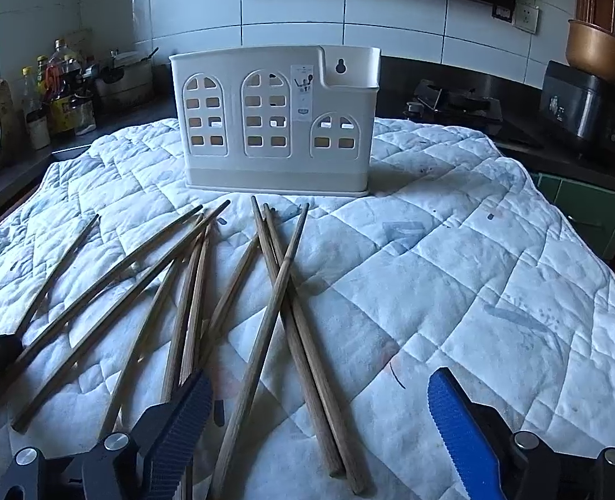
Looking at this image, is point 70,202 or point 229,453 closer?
point 229,453

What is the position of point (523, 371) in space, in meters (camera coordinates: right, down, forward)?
(0.125, 0.067, 0.161)

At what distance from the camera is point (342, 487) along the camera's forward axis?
0.117 m

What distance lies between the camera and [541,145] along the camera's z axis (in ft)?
2.173

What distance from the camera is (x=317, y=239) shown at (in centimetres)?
26.5

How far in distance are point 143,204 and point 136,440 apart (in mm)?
294

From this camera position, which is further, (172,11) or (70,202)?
(172,11)

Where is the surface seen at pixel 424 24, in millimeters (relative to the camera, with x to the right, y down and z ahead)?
(365, -740, 890)

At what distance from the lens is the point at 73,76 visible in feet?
2.278

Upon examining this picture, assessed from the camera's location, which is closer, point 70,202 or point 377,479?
point 377,479

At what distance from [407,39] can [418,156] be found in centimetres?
77.3

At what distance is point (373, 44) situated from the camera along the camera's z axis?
953 mm

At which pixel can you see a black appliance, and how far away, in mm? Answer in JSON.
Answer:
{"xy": [585, 116], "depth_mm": 603}

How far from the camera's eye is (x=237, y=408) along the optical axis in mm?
142

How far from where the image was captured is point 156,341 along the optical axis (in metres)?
0.181

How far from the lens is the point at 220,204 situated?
0.306 m

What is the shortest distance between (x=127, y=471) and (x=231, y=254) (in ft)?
0.641

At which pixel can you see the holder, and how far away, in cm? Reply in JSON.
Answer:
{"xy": [275, 127], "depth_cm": 29.4}

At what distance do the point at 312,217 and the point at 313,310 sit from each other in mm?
111
